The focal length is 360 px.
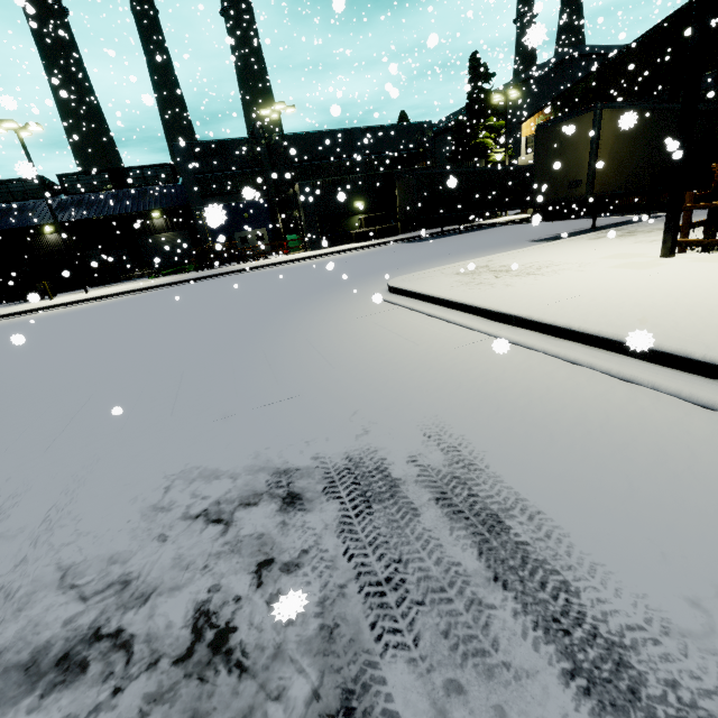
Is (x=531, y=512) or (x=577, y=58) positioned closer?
(x=531, y=512)

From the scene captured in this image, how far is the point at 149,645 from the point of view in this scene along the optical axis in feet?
6.35

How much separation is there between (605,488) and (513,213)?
42.5 meters

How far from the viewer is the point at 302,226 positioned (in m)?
28.0

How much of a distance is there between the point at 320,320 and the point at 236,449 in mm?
4863

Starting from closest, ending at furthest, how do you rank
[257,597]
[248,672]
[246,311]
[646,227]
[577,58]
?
[248,672] → [257,597] → [246,311] → [646,227] → [577,58]

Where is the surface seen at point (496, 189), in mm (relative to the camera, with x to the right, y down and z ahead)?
(9379, -11599, 24500)

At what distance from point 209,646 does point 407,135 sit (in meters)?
42.9

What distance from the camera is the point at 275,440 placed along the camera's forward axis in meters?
3.67

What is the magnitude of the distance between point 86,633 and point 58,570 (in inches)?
28.9

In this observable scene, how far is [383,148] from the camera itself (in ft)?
119

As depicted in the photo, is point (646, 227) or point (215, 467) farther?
point (646, 227)

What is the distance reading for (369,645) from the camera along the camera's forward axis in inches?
69.9

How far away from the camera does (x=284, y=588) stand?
6.98 feet

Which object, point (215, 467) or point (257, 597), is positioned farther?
point (215, 467)

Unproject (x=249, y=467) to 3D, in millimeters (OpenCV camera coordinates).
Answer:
(-1006, 995, 3301)

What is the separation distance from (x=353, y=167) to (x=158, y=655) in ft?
131

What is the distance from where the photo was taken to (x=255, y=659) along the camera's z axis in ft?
5.90

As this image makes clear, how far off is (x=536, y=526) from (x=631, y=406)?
1798mm

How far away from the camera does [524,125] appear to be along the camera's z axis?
103 ft

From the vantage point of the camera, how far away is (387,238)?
28.9m

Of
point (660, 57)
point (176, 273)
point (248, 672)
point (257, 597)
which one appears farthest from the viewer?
point (176, 273)

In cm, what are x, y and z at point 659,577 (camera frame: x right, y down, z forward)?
(155, 112, 185)
